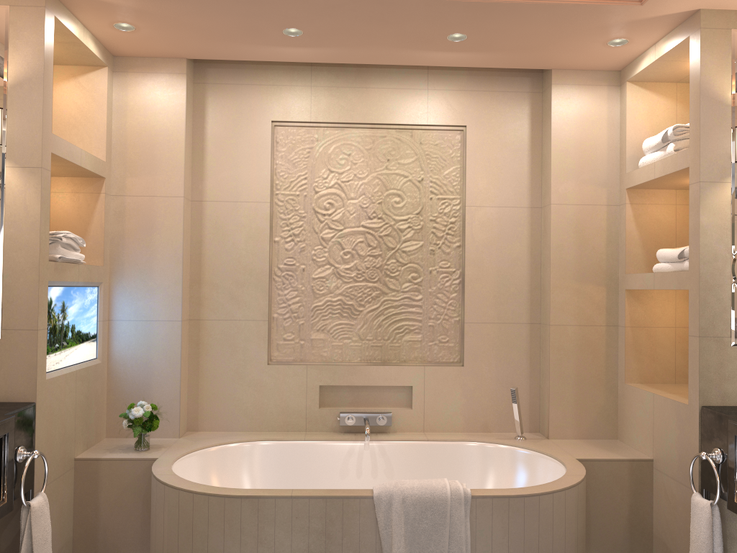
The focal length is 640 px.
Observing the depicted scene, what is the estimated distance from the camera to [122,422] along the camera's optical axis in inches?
118

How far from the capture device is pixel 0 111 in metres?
2.51

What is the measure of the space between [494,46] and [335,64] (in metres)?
0.89

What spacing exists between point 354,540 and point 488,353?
143cm

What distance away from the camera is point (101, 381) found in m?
3.18

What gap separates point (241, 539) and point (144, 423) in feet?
2.90

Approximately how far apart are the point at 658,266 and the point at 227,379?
2.26 meters

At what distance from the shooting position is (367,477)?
324cm

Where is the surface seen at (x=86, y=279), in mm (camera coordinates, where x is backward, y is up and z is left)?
(-2976, -12, 1317)

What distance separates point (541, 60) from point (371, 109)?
0.92 m

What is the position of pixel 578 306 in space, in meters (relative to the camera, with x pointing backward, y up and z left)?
(-3.38, -0.16, -1.11)

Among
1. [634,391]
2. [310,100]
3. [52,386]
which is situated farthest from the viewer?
[310,100]

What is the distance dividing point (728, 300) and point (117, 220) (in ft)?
9.43

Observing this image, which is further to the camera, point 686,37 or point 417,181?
point 417,181

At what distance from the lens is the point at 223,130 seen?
346 centimetres

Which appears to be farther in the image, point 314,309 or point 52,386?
point 314,309

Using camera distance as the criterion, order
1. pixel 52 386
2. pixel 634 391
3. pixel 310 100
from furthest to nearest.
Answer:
1. pixel 310 100
2. pixel 634 391
3. pixel 52 386

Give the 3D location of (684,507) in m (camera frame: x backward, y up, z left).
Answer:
(-2.72, -0.98, -1.35)

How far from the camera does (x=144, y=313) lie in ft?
10.7

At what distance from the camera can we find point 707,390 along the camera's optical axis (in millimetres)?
2623

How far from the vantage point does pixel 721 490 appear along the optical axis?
246 centimetres

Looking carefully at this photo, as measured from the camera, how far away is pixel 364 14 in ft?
9.01

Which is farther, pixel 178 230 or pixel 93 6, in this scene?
pixel 178 230
